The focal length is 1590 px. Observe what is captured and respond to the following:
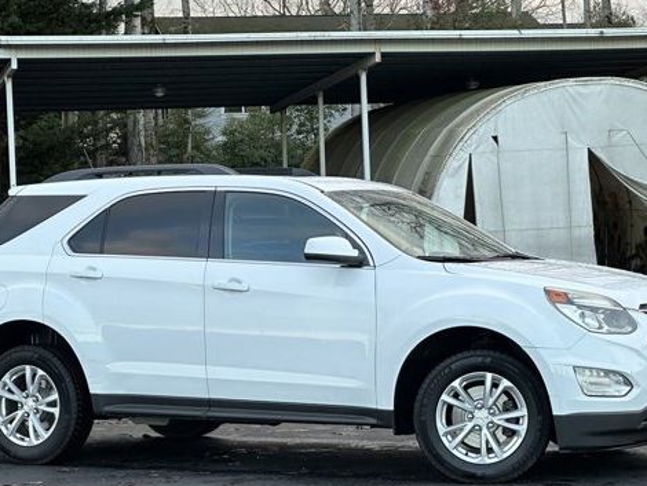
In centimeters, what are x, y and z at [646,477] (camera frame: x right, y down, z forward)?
(196, 142, 962)

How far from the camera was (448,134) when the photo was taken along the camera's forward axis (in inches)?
945

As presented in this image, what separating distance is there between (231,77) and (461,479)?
59.4 feet

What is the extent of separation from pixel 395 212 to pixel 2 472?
3097 mm

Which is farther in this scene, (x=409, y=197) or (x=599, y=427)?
(x=409, y=197)

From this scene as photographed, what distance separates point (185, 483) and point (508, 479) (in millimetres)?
2013

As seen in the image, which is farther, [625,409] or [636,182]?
[636,182]

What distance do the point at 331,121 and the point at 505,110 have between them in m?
31.7

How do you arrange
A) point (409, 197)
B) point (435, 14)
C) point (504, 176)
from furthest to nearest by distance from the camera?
point (435, 14) > point (504, 176) > point (409, 197)

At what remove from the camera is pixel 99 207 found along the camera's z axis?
10691 mm

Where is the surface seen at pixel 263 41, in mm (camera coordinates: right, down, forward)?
(-869, -2915, 23069)

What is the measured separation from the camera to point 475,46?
2404cm

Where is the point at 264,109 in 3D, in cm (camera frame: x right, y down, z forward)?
(-176, -401, 4771)

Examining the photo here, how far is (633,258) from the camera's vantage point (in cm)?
2825

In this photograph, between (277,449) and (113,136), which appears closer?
(277,449)

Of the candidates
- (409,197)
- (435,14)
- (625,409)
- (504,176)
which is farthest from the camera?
(435,14)

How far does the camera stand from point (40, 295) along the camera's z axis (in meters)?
10.5

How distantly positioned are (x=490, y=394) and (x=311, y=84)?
19342 mm

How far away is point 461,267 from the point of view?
9.56 metres

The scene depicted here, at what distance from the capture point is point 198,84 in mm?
27371

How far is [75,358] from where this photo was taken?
1054 cm

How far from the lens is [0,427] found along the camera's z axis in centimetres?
1062

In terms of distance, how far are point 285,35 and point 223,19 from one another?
49485 millimetres
